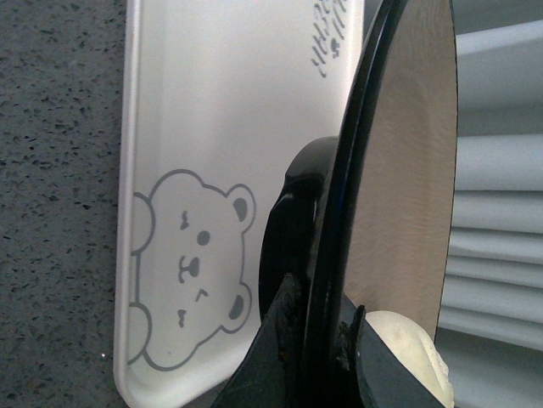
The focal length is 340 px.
- distance camera the spot at (x=146, y=144)
A) 16.4 cm B) 28.3 cm
- A
- In terms of depth, which comes first from the camera: the spot at (x=129, y=221) or the spot at (x=526, y=395)?
A) the spot at (x=526, y=395) B) the spot at (x=129, y=221)
- B
- camera to the spot at (x=152, y=372) distance pls
A) 17.2 cm B) 32.3 cm
- A
- Could you estimate how far the spot at (x=444, y=148) is from the camera?
A) 9.6 cm B) 20.6 cm
- B
- I want to know how far the spot at (x=26, y=13) is from the camera.
A) 12.4 cm B) 7.3 cm C) 21.1 cm
- A
- Find the distance between the spot at (x=146, y=144) and the spot at (x=26, y=13).
A) 12.2 cm B) 23.2 cm C) 44.1 cm D) 6.5 cm
- D
- Distance of the spot at (x=215, y=143) from the lens?
A) 34.9 cm B) 59.6 cm C) 20.4 cm D) 101.8 cm
- C
- What's the distance between the spot at (x=129, y=221) and the spot at (x=444, y=148)?
A) 9.3 cm B) 4.7 cm C) 2.4 cm D) 18.3 cm
- D
